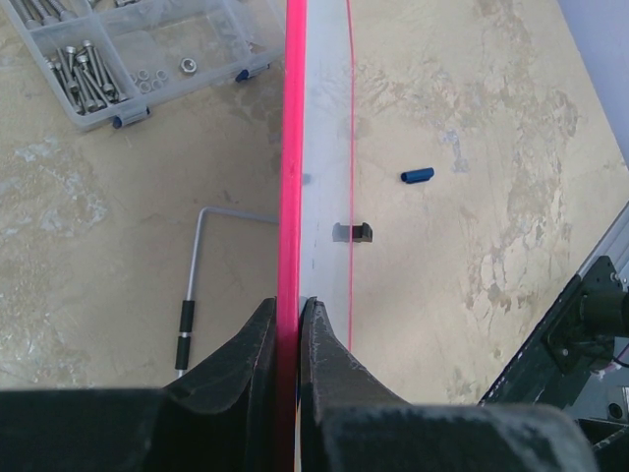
which one is more distant the spot at pixel <616, 343> or the spot at pixel <85, 133>
Use a full sentence.
In this photo, of the spot at pixel <616, 343> and the spot at pixel <85, 133>, the more distant one is the spot at pixel <616, 343>.
Give me the depth of the spot at pixel <475, 219>. Use a full sentence.
From the lens, the spot at pixel <475, 219> is about 52.7 cm away.
Let me know the depth of the spot at pixel <289, 385>. Use a full sentence.
Seen from the camera, the spot at pixel <289, 385> lies at a depth of 10.8 cm.
Can you tell how much farther the camera is from the spot at pixel <521, 155> than from the spot at pixel <314, 51>? Use a full sentence.
In this image, the spot at pixel <521, 155> is behind the spot at pixel <314, 51> by roughly 43.5 cm.
What is the true 3D distance from the spot at pixel <475, 219> to the spot at pixel <521, 155>? Use a full sentence.
distance from the spot at pixel <475, 219> to the spot at pixel <521, 155> is roughly 13.4 cm
Tell me the distance from the viewpoint to the spot at pixel <428, 112>. Use a full sentence.
The z-distance from the camera to the spot at pixel <428, 112> is 50.4 cm.
Can you estimate how far the spot at pixel <85, 133> is from the spot at pixel <314, 51>? Use a full sentence.
The distance of the spot at pixel <314, 51> from the spot at pixel <85, 133> is about 25.8 cm.
Distance from the spot at pixel <428, 112> to the spot at pixel <616, 343>? Use a full sentence.
The straight-line distance between the spot at pixel <616, 343> and the spot at pixel <428, 112> is 45.5 cm.
